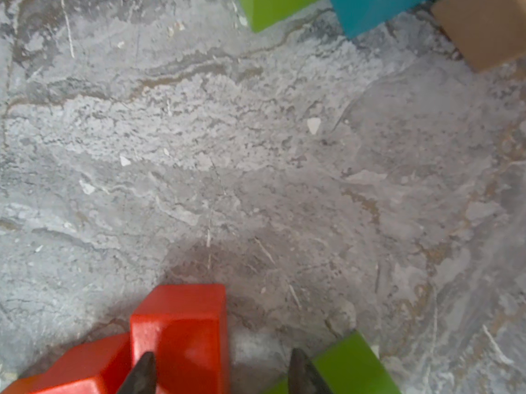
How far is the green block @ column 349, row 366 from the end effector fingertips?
~0.044 meters.

